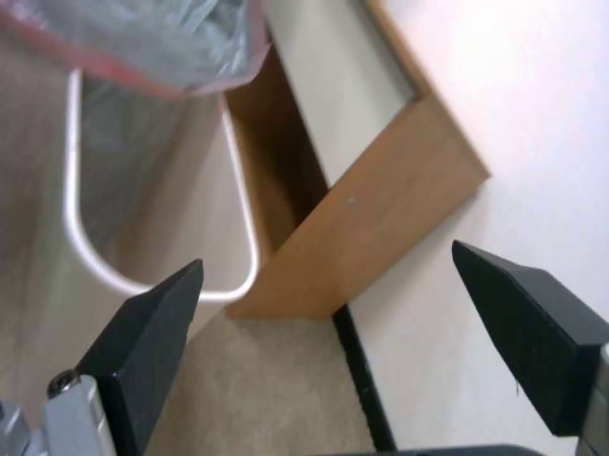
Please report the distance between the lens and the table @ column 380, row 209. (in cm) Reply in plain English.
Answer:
The z-distance from the camera to the table @ column 380, row 209 is 50.7 cm.
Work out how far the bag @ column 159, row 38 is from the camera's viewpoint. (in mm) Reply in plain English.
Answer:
The distance between the lens and the bag @ column 159, row 38 is 266 mm.
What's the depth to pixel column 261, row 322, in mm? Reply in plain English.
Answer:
The estimated depth of pixel column 261, row 322 from the camera is 635 mm.
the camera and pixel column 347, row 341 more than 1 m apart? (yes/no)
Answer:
no
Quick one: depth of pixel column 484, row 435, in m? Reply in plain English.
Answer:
Along the camera's viewing axis, pixel column 484, row 435 is 0.559 m out.
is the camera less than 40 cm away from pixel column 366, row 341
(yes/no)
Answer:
no
